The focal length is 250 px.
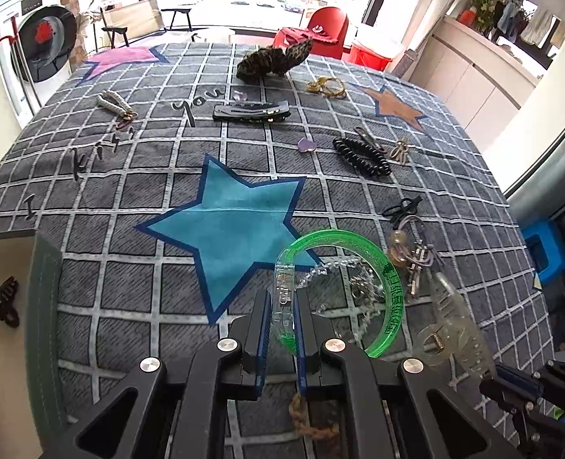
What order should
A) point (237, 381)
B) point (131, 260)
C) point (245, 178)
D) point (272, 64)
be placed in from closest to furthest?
1. point (237, 381)
2. point (131, 260)
3. point (245, 178)
4. point (272, 64)

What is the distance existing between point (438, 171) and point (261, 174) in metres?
0.23

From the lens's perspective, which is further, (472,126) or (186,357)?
(472,126)

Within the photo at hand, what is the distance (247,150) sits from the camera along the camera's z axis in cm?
21.8

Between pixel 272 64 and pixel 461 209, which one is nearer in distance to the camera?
pixel 461 209

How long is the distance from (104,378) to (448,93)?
2.02 meters

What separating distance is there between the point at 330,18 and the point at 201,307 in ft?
5.92

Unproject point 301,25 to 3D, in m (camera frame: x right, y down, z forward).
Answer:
(0.146, -1.546, 1.438)

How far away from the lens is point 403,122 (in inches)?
12.71

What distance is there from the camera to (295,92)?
0.963 feet

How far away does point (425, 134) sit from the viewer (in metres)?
0.32

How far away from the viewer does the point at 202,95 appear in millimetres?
256

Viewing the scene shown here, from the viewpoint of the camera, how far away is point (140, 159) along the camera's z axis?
0.19 metres

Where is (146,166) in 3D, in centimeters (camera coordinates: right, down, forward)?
(-11.6, -5.4, 18.7)

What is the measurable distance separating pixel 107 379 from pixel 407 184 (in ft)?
1.02

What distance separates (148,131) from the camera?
0.21 m

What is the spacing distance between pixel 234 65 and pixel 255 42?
1531 millimetres

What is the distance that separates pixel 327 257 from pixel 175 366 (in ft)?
0.44

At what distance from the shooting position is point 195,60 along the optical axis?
1.026 ft

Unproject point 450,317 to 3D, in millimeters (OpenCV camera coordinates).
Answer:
(135, 71, 161)

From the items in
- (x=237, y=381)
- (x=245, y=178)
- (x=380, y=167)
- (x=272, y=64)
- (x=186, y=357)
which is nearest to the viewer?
(x=237, y=381)

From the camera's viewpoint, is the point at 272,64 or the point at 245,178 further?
the point at 272,64

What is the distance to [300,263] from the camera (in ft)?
0.56
